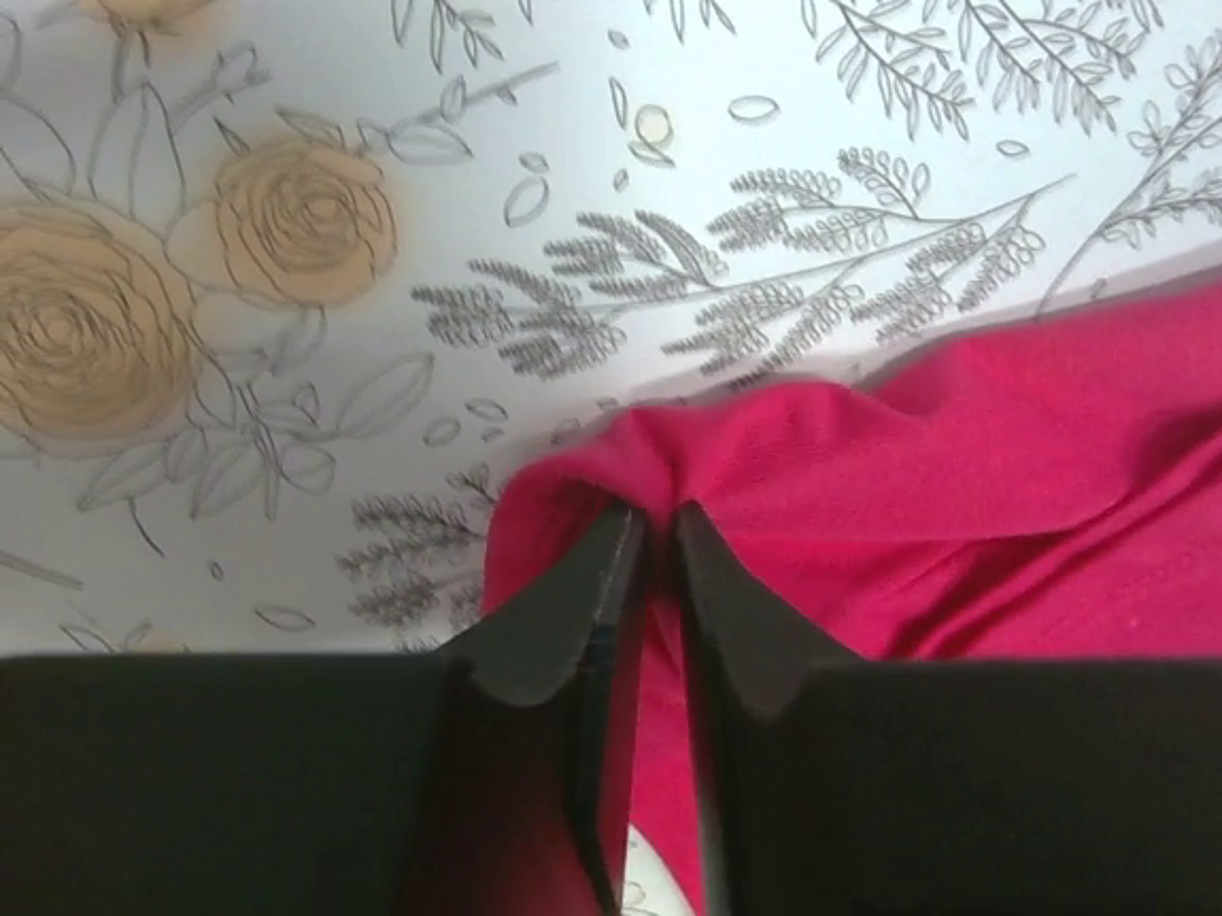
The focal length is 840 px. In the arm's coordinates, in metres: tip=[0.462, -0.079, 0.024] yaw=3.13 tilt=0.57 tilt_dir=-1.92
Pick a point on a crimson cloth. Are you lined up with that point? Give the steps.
Crimson cloth: at (1127, 479)
Going straight down, the gripper lands at: (655, 514)
Offset right in the image: about 0.090 m
Offset up in the image: about 0.002 m
Image right, in the arm's axes = (cos(yaw), sin(yaw)) = (cos(3.13), sin(3.13)) = (-1.000, 0.012)
Image up, in the arm's axes = (-sin(yaw), cos(yaw)) = (-0.012, -1.000)
Move = offset right * image right + offset up * image up = 0.090 * (-1.000, 0.012) + 0.002 * (-0.012, -1.000) = (-0.090, -0.001) m
Goal = tip + move = (0.462, -0.079) + (-0.090, -0.001) = (0.372, -0.080) m
Distance to move = sqrt((-0.090)^2 + (-0.001)^2) = 0.090 m
Lined up (within 0.02 m)? 0.090 >= 0.02, so no
